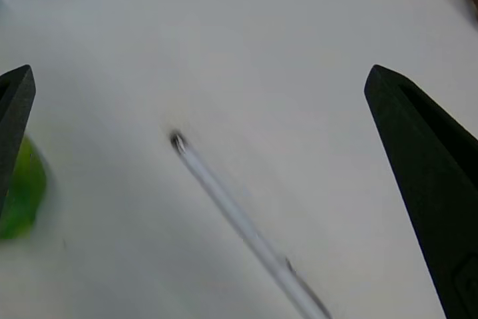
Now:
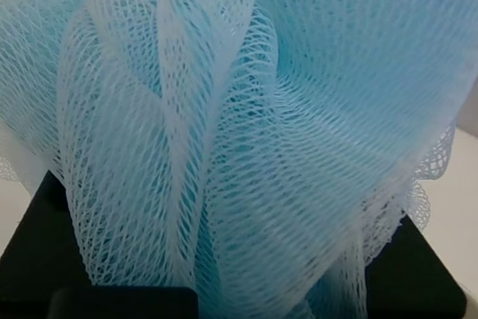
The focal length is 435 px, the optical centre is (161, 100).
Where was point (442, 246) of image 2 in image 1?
out of view
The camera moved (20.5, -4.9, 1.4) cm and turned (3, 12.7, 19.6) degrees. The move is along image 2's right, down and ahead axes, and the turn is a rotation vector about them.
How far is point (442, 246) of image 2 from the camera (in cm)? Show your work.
Match in image 1: out of view, so can't triangulate
Depth by eye ≈ 29.4 cm
